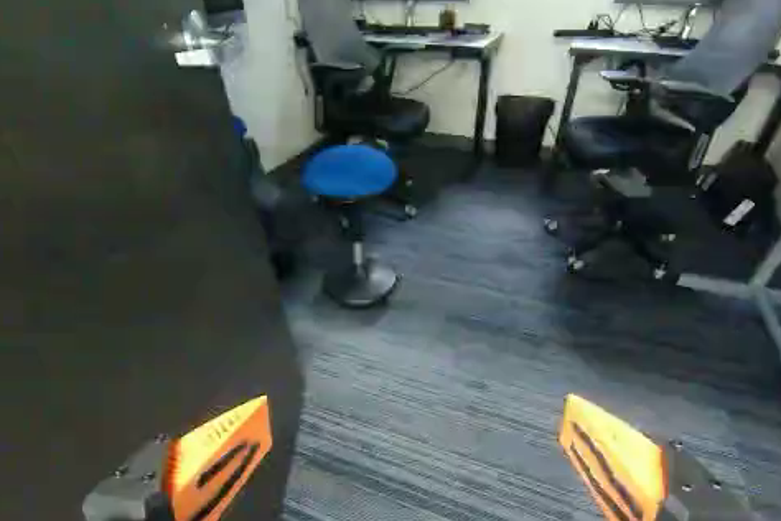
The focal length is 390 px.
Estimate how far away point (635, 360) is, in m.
1.395
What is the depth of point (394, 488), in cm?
107.4
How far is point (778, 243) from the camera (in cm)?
141.5
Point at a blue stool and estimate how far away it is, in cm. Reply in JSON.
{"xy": [348, 170], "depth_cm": 133.5}
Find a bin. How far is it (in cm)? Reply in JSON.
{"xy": [524, 127], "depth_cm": 250.3}
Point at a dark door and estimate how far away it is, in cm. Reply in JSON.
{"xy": [48, 266], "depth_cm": 36.4}
